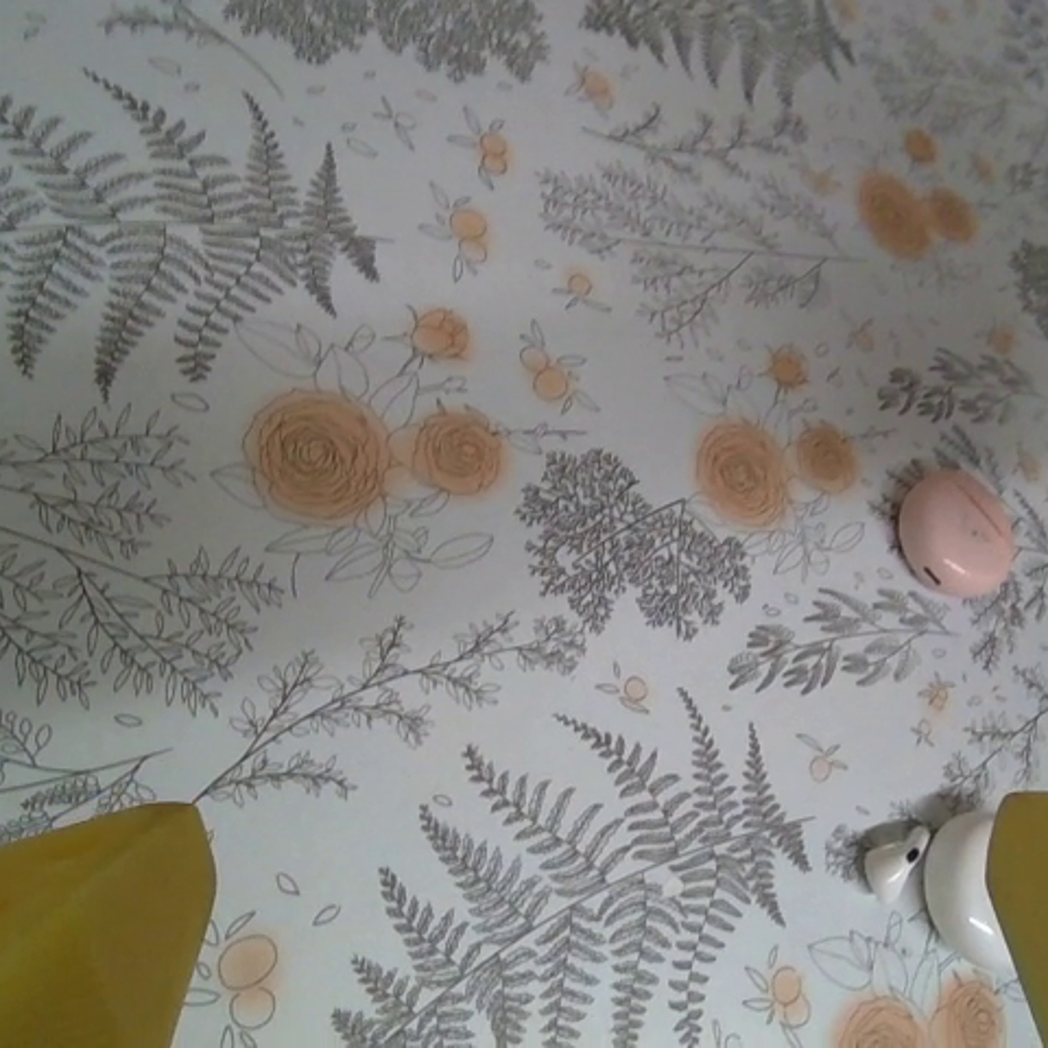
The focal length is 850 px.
Sliding the camera sideways to centre the earbud at pixel <894, 859>, which way should it move, left or right?
Answer: right
Suppose the picture is shown in a mirror. Does the earbud at pixel <894, 859> then appear on the left?
Answer: yes
